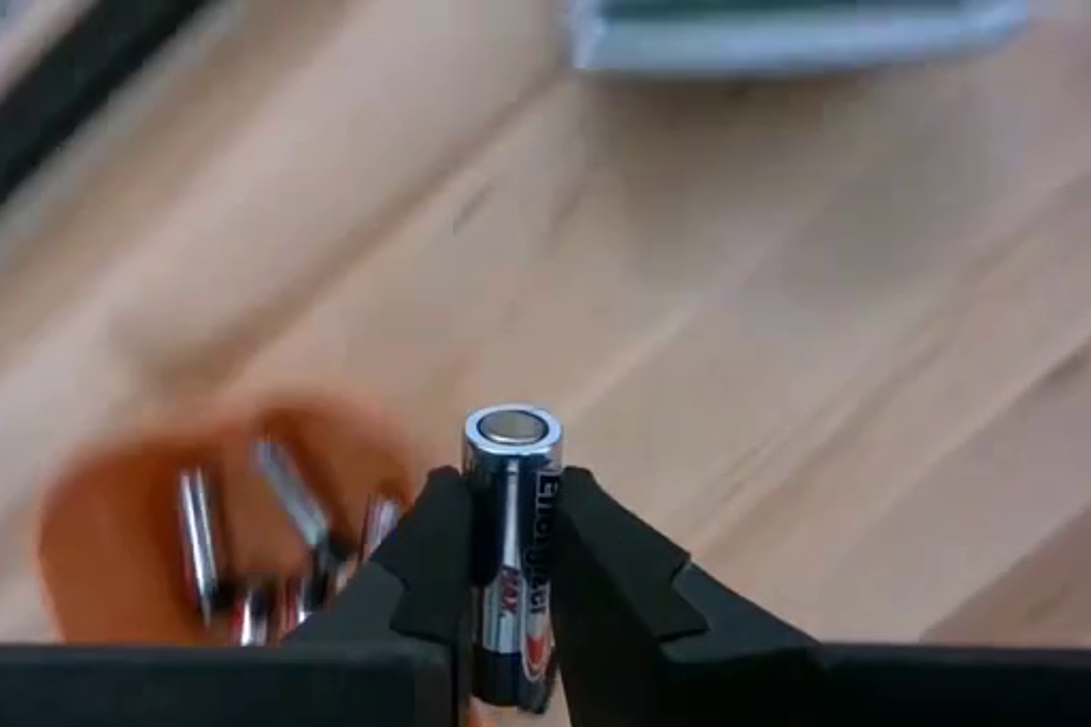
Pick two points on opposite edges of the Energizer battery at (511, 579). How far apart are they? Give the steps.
Actual size ≈ 4.3 cm
Edges: (511, 404), (511, 704)
Apparent size = 704 - 404 = 300 px
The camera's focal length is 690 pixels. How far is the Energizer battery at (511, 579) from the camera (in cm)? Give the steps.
Distance from the camera = focal length × actual size / apparent size = 690 × 4.3 / 300 = 9.9 cm
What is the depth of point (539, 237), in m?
0.233
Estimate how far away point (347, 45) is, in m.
0.231
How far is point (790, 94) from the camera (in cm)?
22.5
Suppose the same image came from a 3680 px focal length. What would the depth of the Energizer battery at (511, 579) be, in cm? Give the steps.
Distance from the camera = focal length × actual size / apparent size = 3680 × 4.3 / 300 = 52.7 cm
